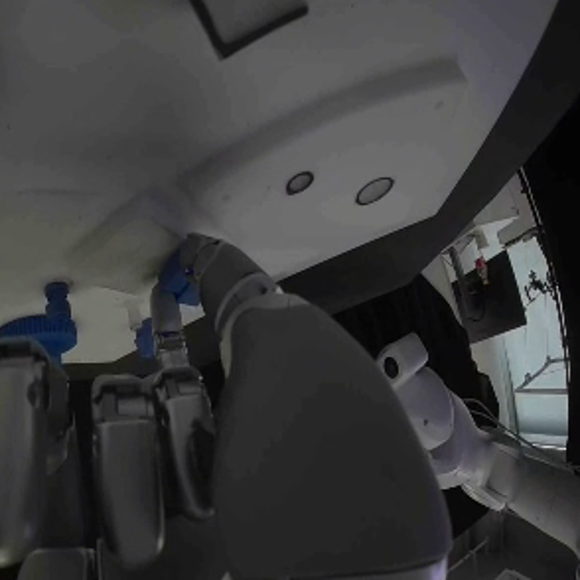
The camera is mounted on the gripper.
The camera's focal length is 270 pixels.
point-to-point distance pixel [336, 125]–pixel [267, 131] (inches): 1
direct distance pixel [308, 99]–pixel [245, 216] (inches): 2
pixel [377, 257] camera distance (inches): 13
camera-to-pixel [308, 99] distance (inches): 3
pixel [336, 125] z distance from camera (inches): 4
